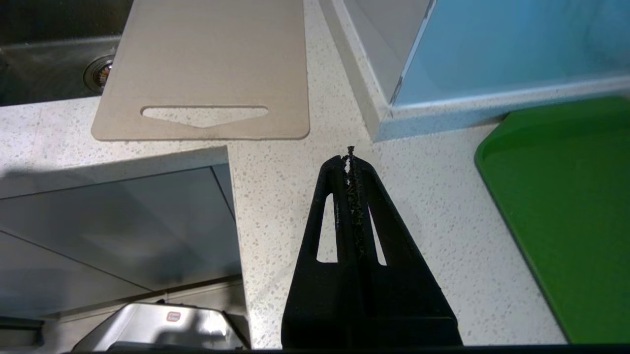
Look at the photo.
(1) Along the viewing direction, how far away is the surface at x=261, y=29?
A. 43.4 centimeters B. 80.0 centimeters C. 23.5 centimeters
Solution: A
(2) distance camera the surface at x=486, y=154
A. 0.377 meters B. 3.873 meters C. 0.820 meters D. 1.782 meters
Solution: A
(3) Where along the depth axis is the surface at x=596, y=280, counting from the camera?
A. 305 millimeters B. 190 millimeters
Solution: A
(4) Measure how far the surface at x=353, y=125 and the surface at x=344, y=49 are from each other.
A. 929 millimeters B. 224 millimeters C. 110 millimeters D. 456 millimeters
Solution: C
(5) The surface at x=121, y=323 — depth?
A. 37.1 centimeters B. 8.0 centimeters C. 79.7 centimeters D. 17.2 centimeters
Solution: C
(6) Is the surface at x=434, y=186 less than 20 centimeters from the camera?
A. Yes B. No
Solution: B
